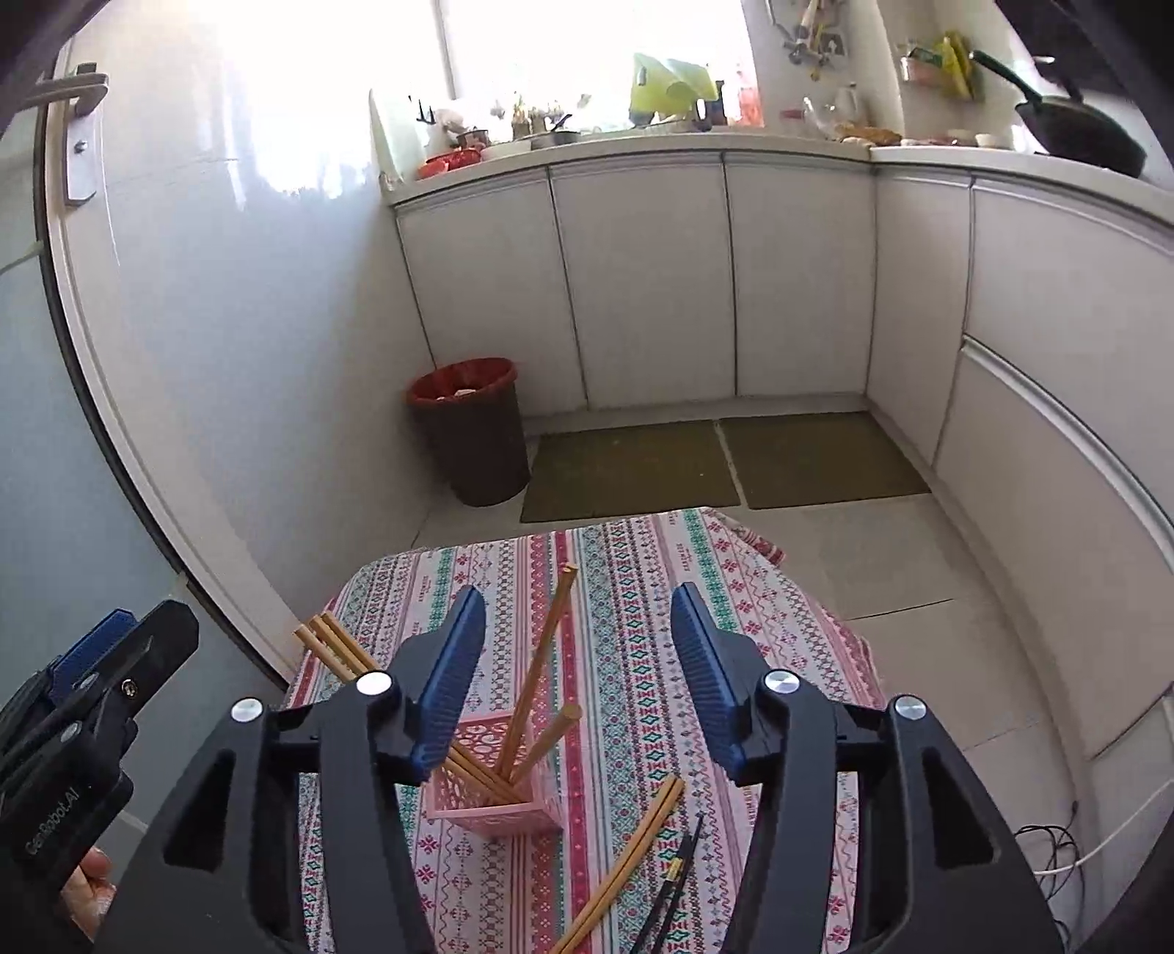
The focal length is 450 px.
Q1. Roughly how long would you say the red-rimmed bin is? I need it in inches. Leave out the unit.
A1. 14.5

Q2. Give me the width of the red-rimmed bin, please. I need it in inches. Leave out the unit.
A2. 9.0

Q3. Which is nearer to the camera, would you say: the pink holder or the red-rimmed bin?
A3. pink holder

